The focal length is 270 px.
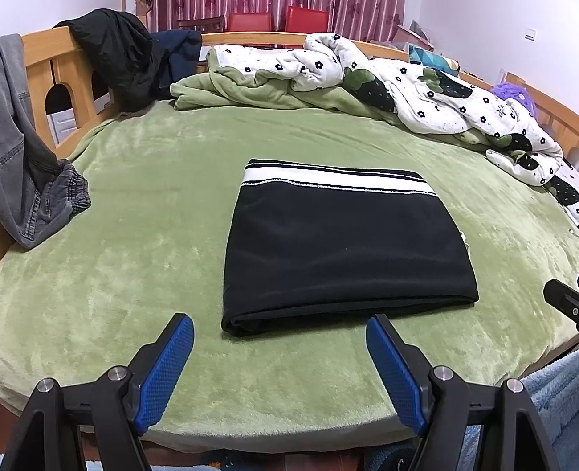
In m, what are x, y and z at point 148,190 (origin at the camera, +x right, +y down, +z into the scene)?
(-0.265, -0.088, 0.466)

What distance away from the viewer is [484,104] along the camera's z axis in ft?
2.399

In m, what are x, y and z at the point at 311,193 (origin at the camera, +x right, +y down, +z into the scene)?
(0.033, -0.062, 0.400)

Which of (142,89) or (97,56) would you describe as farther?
(142,89)

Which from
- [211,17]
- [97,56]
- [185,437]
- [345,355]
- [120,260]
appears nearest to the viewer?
[185,437]

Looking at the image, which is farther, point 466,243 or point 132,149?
point 132,149

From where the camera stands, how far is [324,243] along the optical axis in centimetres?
33.2

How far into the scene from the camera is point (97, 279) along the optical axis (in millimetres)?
301

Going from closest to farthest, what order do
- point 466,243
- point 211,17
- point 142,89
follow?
point 466,243 < point 142,89 < point 211,17

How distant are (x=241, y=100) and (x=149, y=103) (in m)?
0.367

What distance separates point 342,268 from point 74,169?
1.948 ft

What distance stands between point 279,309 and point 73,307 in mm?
264

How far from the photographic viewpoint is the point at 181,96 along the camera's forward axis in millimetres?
801

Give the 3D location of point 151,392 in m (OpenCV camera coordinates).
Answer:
(-0.043, 0.049, 0.068)

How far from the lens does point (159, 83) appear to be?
0.860 metres

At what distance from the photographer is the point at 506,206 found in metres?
0.550

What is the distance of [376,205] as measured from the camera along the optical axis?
0.392m

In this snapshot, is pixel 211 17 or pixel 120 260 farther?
pixel 211 17

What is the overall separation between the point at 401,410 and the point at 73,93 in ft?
3.072

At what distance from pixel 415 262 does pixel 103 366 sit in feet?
1.271

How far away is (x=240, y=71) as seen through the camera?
79.3 centimetres

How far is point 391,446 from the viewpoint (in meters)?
0.373

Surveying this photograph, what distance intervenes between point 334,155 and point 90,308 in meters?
0.564
